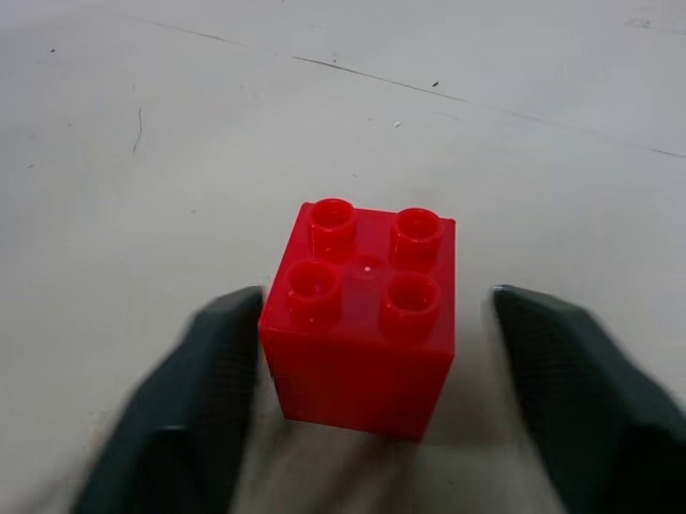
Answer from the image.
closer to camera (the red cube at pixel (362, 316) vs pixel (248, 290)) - The red cube at pixel (362, 316)
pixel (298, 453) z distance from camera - 88 millimetres
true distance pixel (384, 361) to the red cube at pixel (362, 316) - 8 millimetres
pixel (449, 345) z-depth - 67 millimetres
